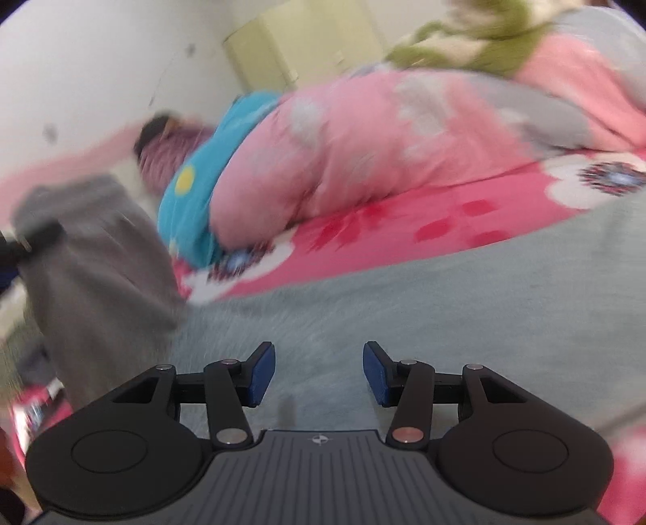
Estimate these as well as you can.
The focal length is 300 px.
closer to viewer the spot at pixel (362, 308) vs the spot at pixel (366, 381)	the spot at pixel (366, 381)
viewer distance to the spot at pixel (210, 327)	293 millimetres
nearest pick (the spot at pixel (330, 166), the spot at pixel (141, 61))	the spot at pixel (330, 166)
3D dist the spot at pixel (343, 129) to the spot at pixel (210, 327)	324 millimetres
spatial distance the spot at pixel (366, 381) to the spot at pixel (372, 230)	264 millimetres
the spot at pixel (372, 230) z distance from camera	400 millimetres
